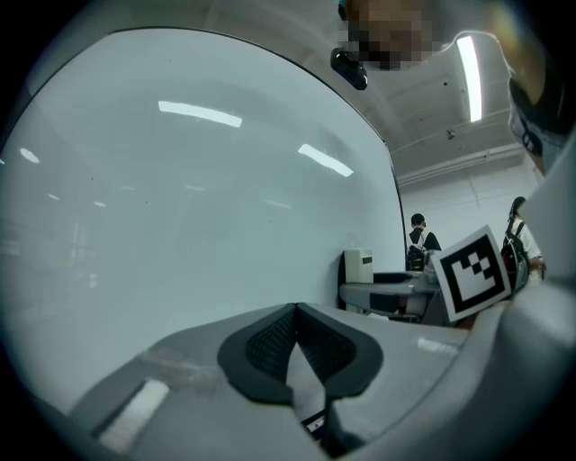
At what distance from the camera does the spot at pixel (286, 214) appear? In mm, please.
I'd estimate 173 mm.

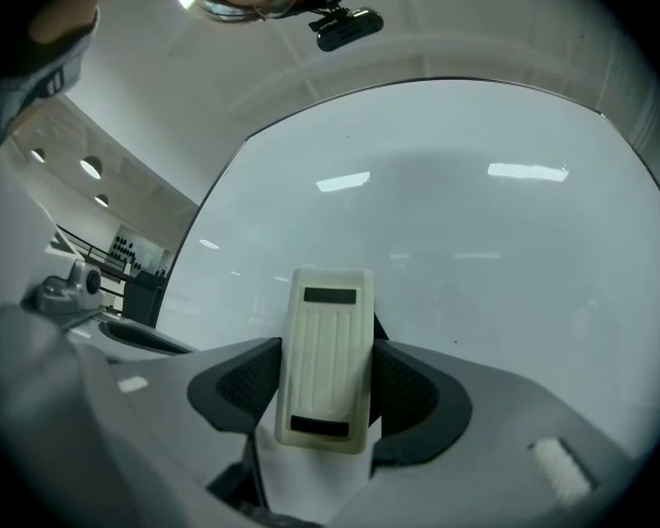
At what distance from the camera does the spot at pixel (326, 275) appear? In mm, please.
I'd estimate 101 mm.

